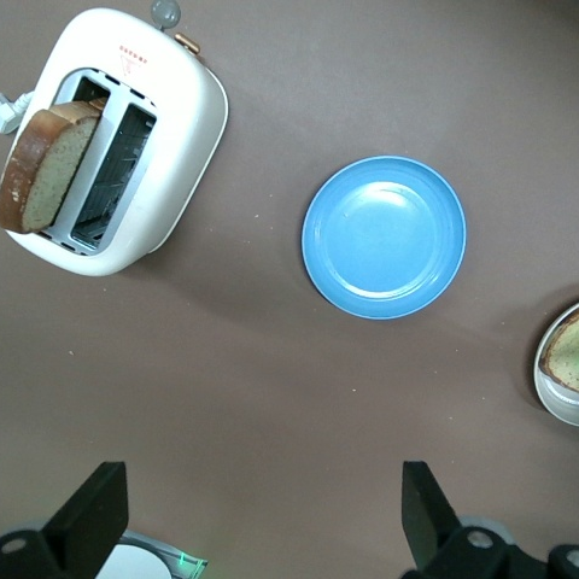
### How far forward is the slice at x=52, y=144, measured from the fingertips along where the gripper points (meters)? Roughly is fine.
I'd say 0.18 meters.

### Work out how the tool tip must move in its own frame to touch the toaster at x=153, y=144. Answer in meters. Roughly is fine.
It's 0.11 meters left, 0.17 meters up and 0.24 meters forward in the gripper's frame.

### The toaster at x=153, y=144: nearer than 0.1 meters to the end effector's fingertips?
No

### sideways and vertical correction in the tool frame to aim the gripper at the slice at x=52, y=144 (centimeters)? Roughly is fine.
The sideways and vertical offset from the gripper's axis to the slice at x=52, y=144 is 16 centimeters left and 15 centimeters up.

